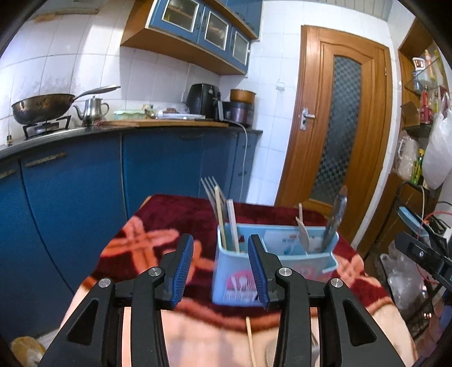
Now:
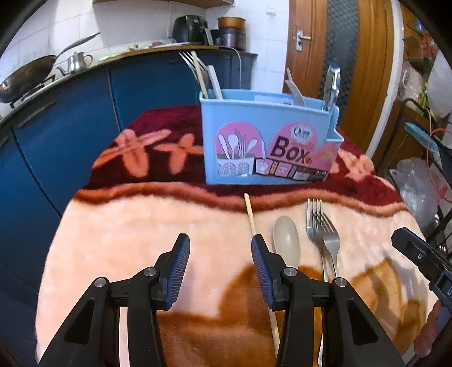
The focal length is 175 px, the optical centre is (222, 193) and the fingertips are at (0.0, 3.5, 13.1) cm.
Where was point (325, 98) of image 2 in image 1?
[327, 222]
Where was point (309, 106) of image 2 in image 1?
[311, 238]
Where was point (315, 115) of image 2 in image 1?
[315, 260]
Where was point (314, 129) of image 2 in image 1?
[312, 268]
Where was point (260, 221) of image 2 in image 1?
[257, 340]
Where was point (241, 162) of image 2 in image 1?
[246, 292]
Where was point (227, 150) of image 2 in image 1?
[236, 286]
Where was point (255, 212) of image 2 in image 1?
[254, 333]
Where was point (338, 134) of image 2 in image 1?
[333, 259]
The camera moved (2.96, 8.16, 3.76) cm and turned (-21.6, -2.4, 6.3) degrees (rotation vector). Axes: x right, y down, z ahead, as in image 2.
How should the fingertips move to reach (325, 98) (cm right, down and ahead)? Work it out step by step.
Match in image 1: (327, 222)
Lens distortion: too large to triangulate
Depth ≈ 19.7 cm
Right of the camera ≈ 15.2 cm
Down from the camera ≈ -14.1 cm
Offset = (right, down, depth) - fingertips = (15.2, -14.1, 19.7) - (0.0, 3.5, 13.1) = (15.2, -17.6, 6.6) cm
If I closed now, would that point be between the fingertips? no
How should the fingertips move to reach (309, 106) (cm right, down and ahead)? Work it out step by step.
Match in image 1: (311, 238)
Lens distortion: too large to triangulate
Depth ≈ 20.9 cm
Right of the camera ≈ 12.7 cm
Down from the camera ≈ -12.6 cm
Offset = (right, down, depth) - fingertips = (12.7, -12.6, 20.9) - (0.0, 3.5, 13.1) = (12.7, -16.1, 7.8) cm
If I closed now, would that point be between the fingertips? no
